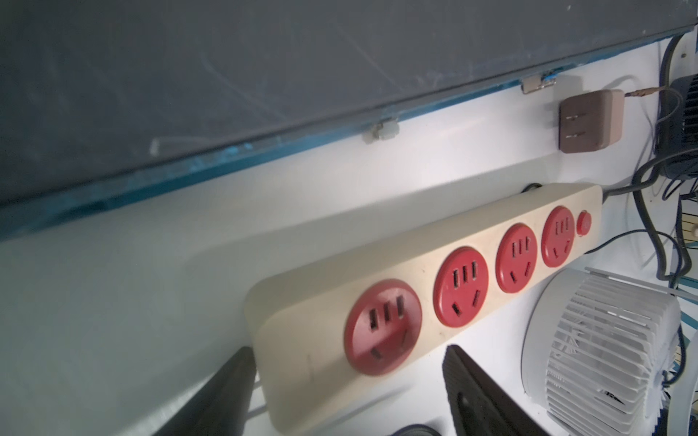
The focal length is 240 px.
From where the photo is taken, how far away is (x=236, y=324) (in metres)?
0.099

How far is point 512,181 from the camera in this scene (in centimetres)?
17.9

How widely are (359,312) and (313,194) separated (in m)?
0.051

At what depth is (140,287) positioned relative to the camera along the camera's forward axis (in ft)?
0.273

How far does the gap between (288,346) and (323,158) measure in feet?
0.233

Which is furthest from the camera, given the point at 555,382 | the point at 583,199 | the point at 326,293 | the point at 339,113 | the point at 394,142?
the point at 555,382

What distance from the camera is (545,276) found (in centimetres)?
15.7

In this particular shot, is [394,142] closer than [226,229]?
No

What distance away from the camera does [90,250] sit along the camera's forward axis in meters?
0.076

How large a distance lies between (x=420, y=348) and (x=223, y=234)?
0.095 m

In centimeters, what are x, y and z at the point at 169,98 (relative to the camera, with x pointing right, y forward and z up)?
(-3.5, 4.8, 2.2)

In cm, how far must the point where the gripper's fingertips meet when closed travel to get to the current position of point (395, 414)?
8.7

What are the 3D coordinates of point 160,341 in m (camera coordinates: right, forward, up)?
(-0.068, 0.088, -0.042)

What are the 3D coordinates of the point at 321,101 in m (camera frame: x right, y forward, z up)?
(-0.007, 0.062, 0.027)

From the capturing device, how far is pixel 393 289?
0.095m

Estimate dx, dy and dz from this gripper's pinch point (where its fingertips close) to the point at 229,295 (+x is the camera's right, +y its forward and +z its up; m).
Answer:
(-0.047, 0.002, 0.021)

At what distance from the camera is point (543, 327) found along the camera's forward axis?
222 millimetres

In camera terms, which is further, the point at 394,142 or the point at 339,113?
the point at 394,142

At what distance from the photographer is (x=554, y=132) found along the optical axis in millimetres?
200

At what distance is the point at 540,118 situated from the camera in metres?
0.188

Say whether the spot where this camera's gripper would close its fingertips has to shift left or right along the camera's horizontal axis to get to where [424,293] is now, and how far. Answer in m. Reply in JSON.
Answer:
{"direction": "right", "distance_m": 0.033}

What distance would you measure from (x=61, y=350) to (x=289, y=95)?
0.102 meters

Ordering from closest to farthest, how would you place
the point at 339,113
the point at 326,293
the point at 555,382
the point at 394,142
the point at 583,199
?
the point at 339,113
the point at 326,293
the point at 394,142
the point at 583,199
the point at 555,382

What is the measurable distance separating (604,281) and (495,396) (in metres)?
0.262

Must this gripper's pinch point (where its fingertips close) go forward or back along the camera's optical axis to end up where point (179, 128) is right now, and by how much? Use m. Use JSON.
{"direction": "back", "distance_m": 0.046}

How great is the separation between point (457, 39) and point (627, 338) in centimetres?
25.6
